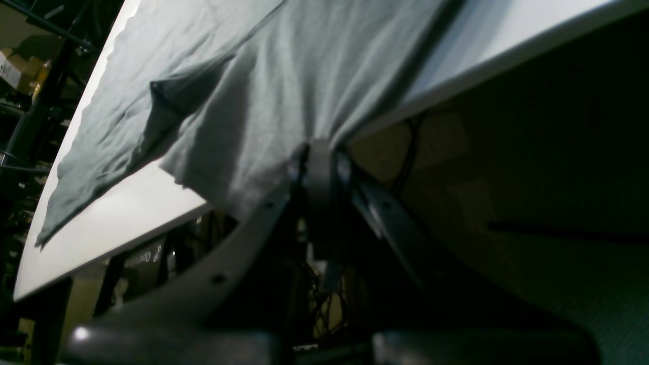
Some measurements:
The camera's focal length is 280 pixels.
[request] What distance separates point (246, 246) from the camera, in mm?
[reply] 68 millimeters or so.
[request] How much distance separates the camera from point (170, 320), in mm?
[reply] 48 millimeters.
[request] farther from camera: point (397, 214) than point (196, 290)?
[reply] yep
[request] From this vantage point, how far off is point (172, 292), in mm?
[reply] I'd say 55 millimeters.
[request] Give me the range from the camera to point (406, 233). [mm]
[reply] Point (406, 233) sits about 71 millimeters away.
[request] What depth would a depth sensor at the camera report for point (217, 259), in mm?
[reply] It's 64 millimeters away.
[request] How distant is point (172, 292) from point (246, 246), in mm?
[reply] 18 millimeters or so.
